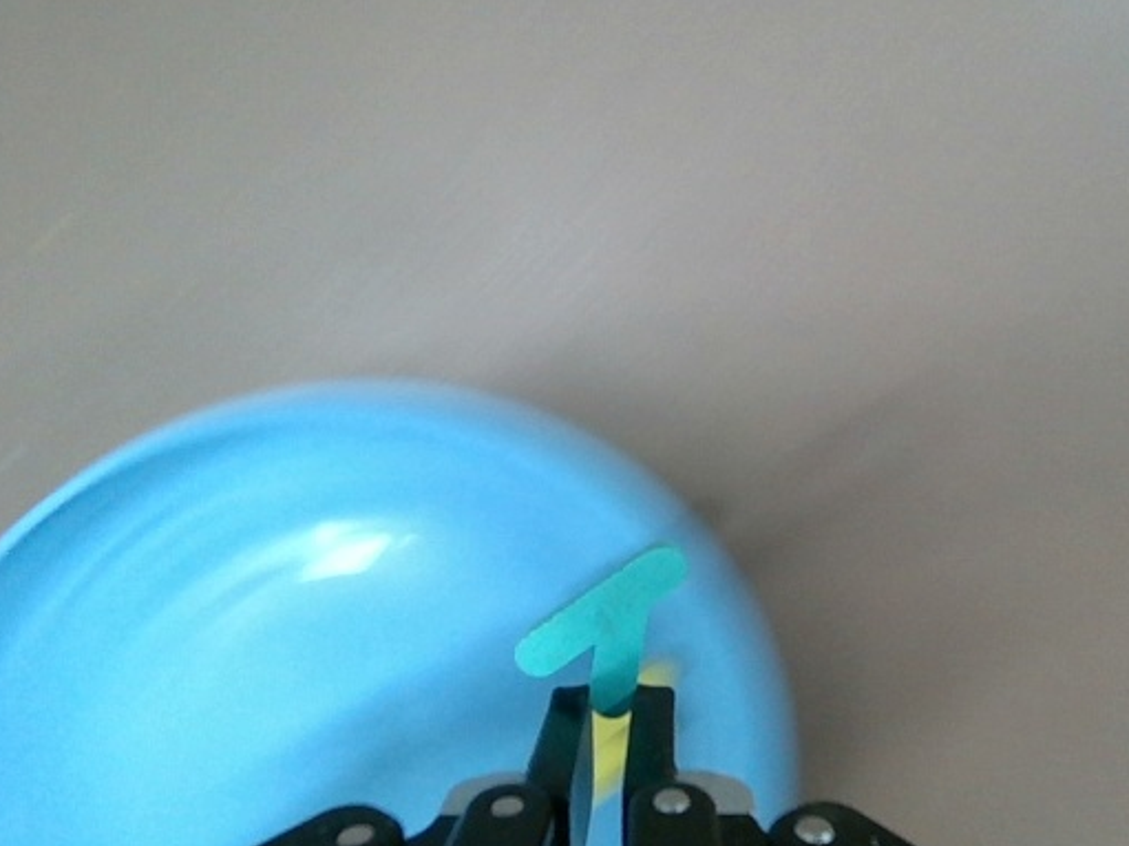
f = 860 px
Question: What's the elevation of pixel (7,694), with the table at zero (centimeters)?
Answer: Roughly 1.5 centimetres

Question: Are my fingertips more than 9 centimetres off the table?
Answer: Nope

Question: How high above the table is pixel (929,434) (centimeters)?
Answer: Roughly 0.0 centimetres

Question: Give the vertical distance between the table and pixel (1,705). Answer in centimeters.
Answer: Roughly 1.5 centimetres

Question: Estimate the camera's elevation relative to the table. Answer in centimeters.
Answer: Roughly 22.2 centimetres

